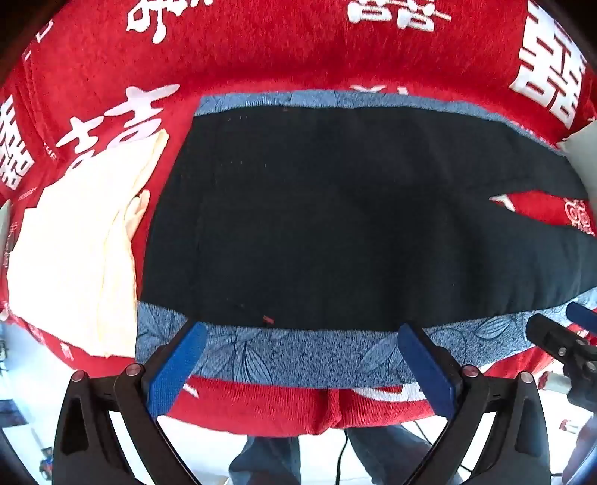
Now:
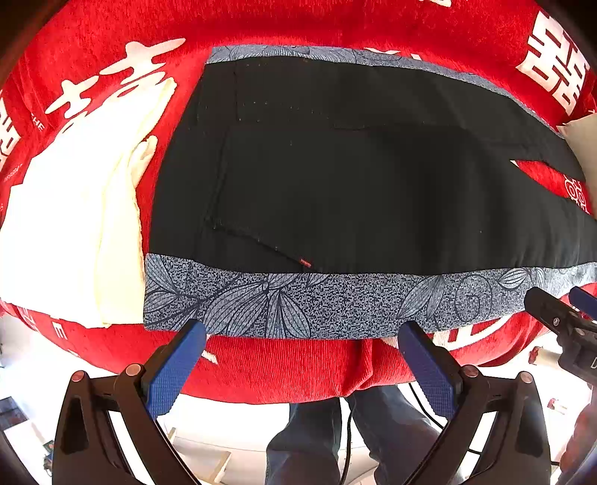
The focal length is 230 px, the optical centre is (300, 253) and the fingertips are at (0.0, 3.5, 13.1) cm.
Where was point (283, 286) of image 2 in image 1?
[248, 340]
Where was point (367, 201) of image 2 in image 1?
[330, 262]
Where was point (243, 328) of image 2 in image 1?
[213, 372]
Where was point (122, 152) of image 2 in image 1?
[118, 206]
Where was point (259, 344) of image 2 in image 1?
[232, 386]
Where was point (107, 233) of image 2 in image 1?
[107, 278]
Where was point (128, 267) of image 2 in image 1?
[124, 309]
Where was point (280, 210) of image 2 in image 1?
[247, 272]
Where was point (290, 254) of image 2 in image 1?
[254, 313]
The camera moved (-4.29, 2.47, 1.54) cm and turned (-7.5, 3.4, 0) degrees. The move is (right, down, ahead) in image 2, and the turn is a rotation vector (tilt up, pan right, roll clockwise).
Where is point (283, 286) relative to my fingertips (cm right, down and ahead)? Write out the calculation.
Match in image 1: (248, 340)
Lens distortion: too large to triangulate
Depth by eye ≈ 17.5 cm
Right of the camera = (x - centre x) * depth / focal length = (283 - 300) * 17.5 / 230 = -1.3 cm
Down from the camera = (y - centre y) * depth / focal length = (286 - 253) * 17.5 / 230 = 2.5 cm
Offset = (right, down, depth) - fingertips = (-1.3, 2.5, 17.5) - (0.0, 3.5, 13.1) = (-1.3, -1.0, 4.4) cm
If I closed now, would that point be between the fingertips? no
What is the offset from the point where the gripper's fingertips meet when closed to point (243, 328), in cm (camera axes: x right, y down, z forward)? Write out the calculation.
Match in image 1: (213, 372)
Lens distortion: too large to triangulate
Depth by eye ≈ 17.0 cm
Right of the camera ≈ -4.5 cm
Down from the camera ≈ 5.9 cm
Offset = (right, down, depth) - fingertips = (-4.5, 5.9, 17.0) - (0.0, 3.5, 13.1) = (-4.5, 2.4, 3.9) cm
If I closed now, would that point be between the fingertips? no
